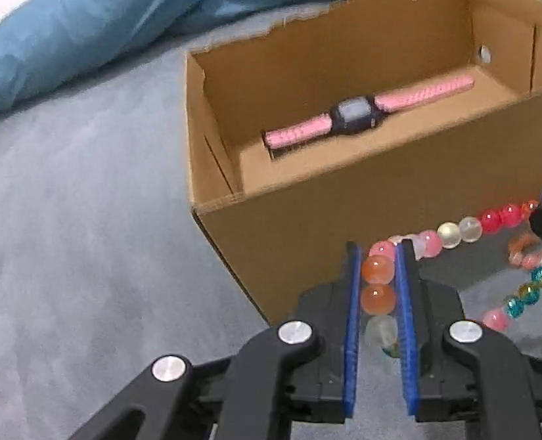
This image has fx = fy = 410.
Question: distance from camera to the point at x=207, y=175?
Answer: 241 millimetres

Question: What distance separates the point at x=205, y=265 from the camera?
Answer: 311 millimetres

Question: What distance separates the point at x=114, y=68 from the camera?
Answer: 682 millimetres

